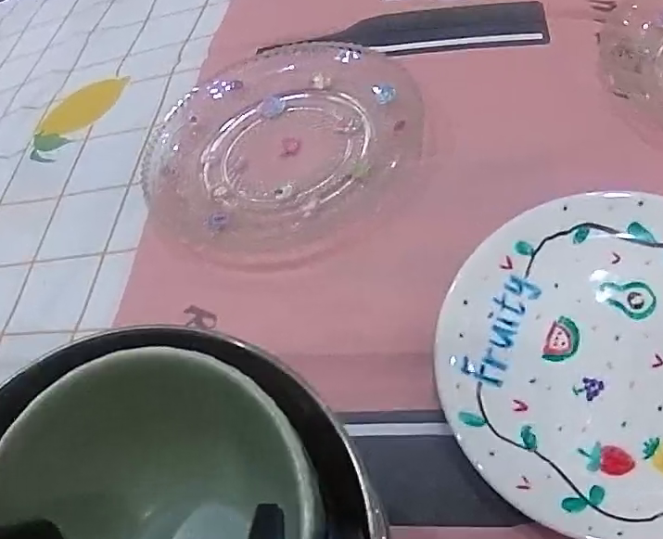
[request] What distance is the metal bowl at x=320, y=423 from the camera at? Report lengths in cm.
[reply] ~14.3 centimetres
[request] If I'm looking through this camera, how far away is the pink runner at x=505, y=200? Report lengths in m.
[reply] ~0.297 metres
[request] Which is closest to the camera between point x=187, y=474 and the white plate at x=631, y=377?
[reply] point x=187, y=474
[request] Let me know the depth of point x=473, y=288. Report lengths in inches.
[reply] ~10.3 inches
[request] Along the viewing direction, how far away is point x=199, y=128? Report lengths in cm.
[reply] ~37.2 centimetres
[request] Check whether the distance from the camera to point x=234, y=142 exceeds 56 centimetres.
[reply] nope
